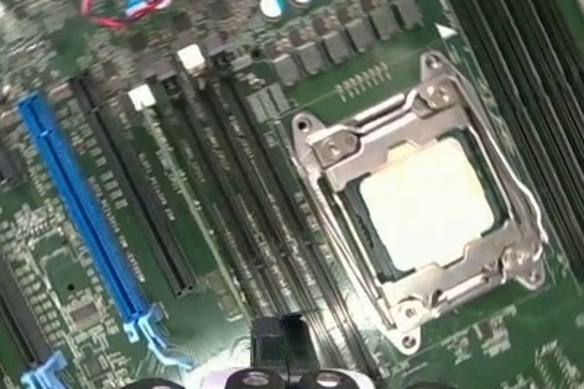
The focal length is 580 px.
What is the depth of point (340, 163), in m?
0.22
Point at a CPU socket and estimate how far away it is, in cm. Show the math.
Pixel: (429, 215)
Edges: (374, 106), (471, 297)
Size in the image = sqrt((471 - 374)^2 + (297 - 106)^2) = 214 px
True size ≈ 8.3 cm
Depth = focal length * true size / size in the image = 580 * 8.3 / 214 = 22.5 cm
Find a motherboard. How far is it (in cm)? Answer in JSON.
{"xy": [359, 126], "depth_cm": 21.9}
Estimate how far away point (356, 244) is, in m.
0.22
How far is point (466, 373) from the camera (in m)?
0.23
